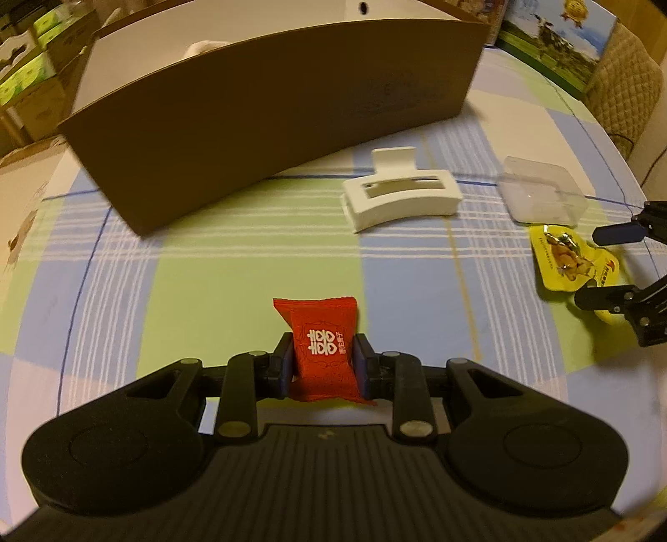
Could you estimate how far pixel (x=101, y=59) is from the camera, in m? 0.22m
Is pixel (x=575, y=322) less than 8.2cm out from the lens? nope
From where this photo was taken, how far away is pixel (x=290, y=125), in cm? 20cm
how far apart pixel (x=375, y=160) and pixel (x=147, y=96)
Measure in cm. 16cm
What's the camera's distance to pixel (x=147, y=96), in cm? 13cm
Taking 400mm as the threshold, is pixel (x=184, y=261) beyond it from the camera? nope
